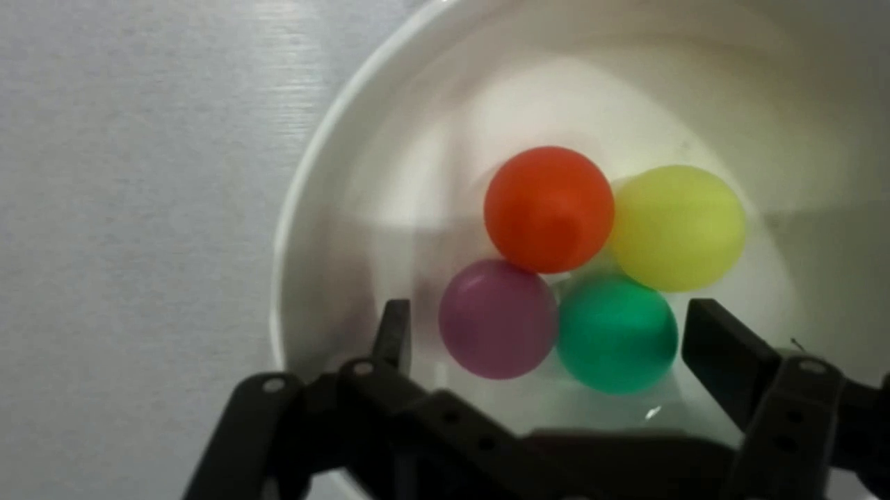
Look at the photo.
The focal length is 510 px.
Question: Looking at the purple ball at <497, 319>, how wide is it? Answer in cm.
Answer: approximately 4.0cm

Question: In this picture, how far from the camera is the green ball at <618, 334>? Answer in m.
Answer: approximately 0.159m

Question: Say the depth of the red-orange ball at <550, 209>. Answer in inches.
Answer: approximately 5.7in

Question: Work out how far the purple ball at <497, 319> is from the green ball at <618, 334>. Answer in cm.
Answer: approximately 3.8cm

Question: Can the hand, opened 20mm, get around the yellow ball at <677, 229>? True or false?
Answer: false

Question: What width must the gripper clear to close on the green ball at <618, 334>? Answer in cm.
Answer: approximately 3.9cm

